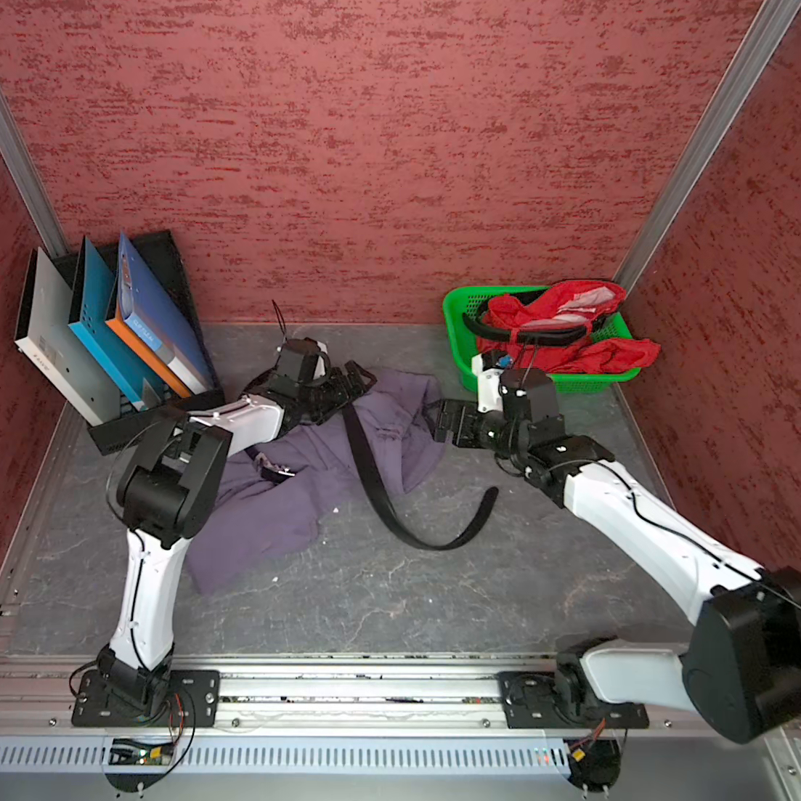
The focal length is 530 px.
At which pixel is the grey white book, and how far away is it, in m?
(45, 337), 0.835 m
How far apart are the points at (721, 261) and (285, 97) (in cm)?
78.1
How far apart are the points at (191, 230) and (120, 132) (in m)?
0.215
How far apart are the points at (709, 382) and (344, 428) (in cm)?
64.2
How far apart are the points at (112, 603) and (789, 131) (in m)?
1.245
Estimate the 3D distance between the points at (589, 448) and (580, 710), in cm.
36.0
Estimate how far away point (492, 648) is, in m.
0.803
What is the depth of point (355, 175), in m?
0.970
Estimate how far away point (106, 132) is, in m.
0.910
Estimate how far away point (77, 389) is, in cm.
90.5
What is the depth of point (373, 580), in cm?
86.7
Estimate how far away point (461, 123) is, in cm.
89.3
